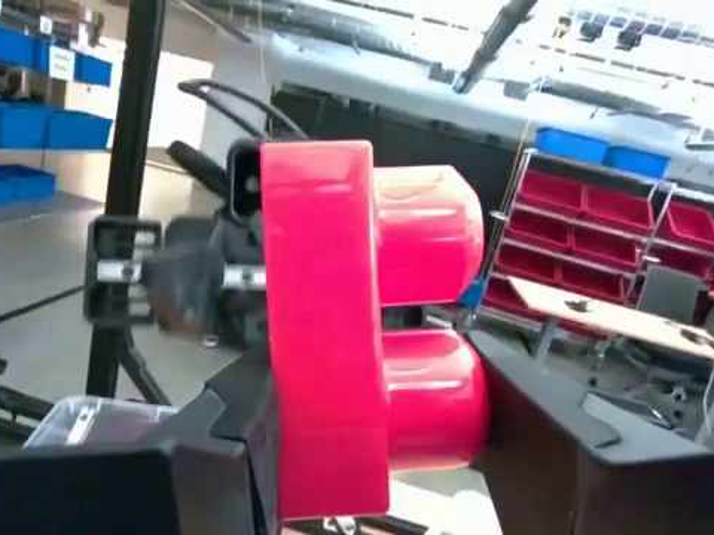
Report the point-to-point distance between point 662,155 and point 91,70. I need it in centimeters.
498 centimetres

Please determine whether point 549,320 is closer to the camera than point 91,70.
yes

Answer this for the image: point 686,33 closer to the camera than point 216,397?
no

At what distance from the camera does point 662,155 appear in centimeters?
425 centimetres

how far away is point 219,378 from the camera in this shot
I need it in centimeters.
8 centimetres

